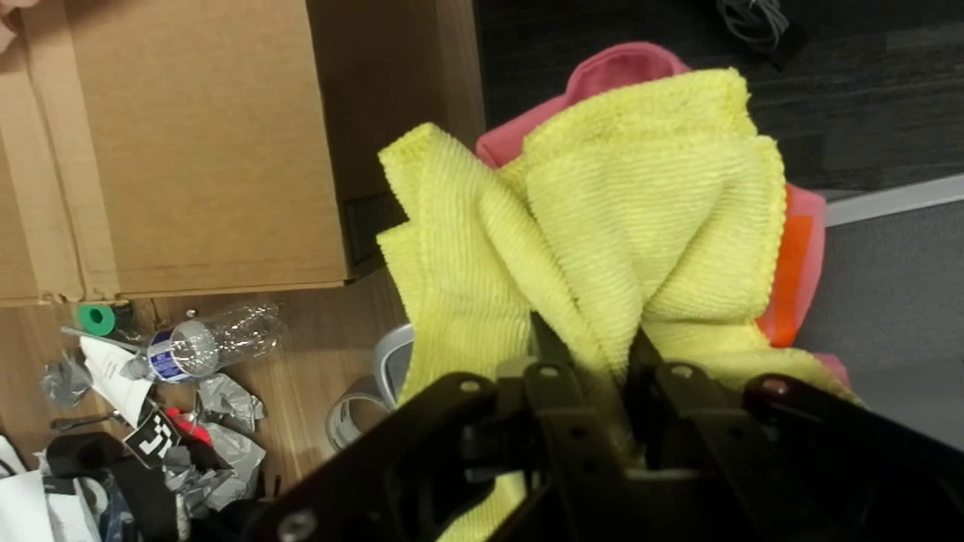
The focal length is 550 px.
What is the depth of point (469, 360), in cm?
14.8
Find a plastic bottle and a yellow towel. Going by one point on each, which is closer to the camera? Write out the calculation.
Plastic bottle: at (229, 337), depth: about 63.8 cm
Yellow towel: at (614, 235), depth: about 14.0 cm
Comparison: 14.0 < 63.8
Closer to the camera: yellow towel
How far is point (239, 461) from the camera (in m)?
0.684
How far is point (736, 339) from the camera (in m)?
0.150
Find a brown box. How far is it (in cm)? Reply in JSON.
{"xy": [202, 115], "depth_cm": 31.0}
